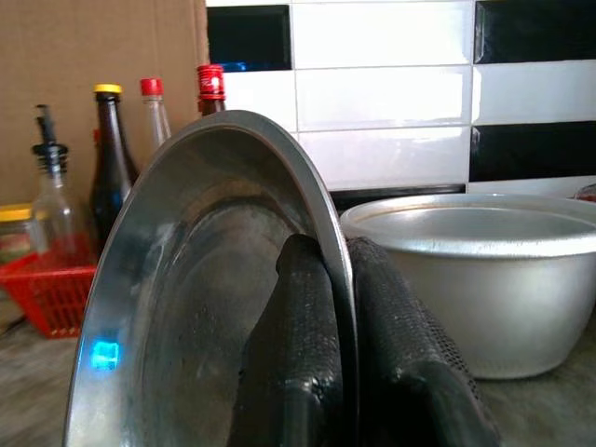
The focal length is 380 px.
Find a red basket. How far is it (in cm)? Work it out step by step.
Pixel: (50, 293)
Edge pixels: (33, 325), (51, 254)
Apparent size = √((51 − 33)² + (325 − 254)²) = 73 px
Actual size ≈ 7.5 cm
Depth = focal length × actual size / apparent size = 380 × 7.5 / 73 = 39.0 cm
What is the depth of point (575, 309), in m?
0.27
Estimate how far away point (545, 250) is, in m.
0.23
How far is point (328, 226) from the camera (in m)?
0.08
